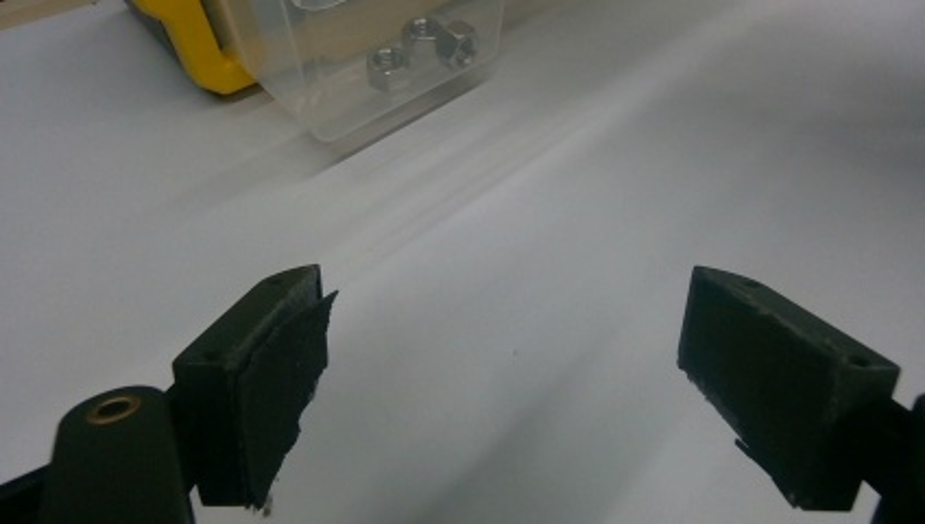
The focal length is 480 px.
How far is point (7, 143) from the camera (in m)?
0.247
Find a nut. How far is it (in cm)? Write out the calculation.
Location: (387, 60)
Opposite edges: (387, 49), (387, 90)
Size in pixels = 90 - 49 = 41 px
True size ≈ 1.9 cm
Distance = focal length × true size / size in pixels = 480 × 1.9 / 41 = 22.2 cm
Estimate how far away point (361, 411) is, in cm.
17.7
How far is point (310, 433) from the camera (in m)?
0.171
